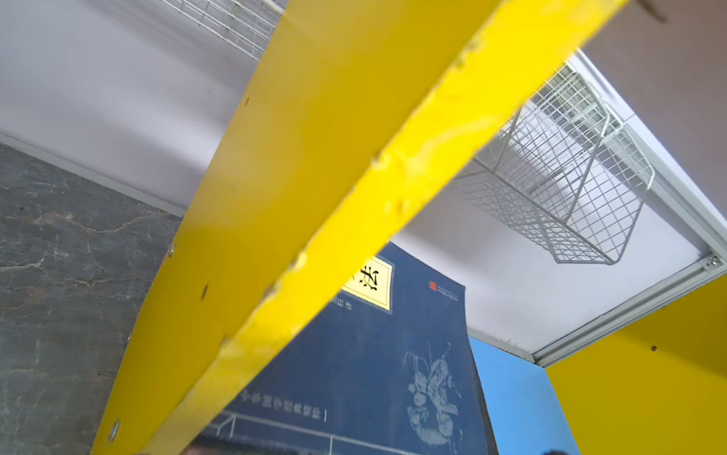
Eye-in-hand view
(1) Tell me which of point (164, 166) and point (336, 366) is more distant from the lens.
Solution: The more distant is point (164, 166).
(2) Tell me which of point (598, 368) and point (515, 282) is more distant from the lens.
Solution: The more distant is point (515, 282).
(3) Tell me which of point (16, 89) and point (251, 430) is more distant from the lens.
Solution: The more distant is point (16, 89).
